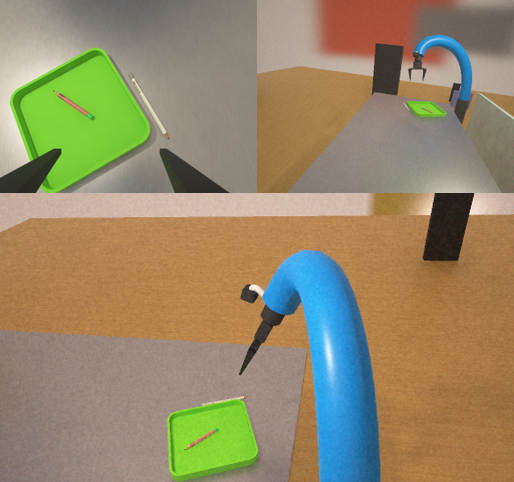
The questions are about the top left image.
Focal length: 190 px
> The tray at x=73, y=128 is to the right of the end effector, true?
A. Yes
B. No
B
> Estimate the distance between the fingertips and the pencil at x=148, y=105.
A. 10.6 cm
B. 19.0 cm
B
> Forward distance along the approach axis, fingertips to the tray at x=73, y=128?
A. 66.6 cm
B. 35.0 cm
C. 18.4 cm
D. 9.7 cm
C
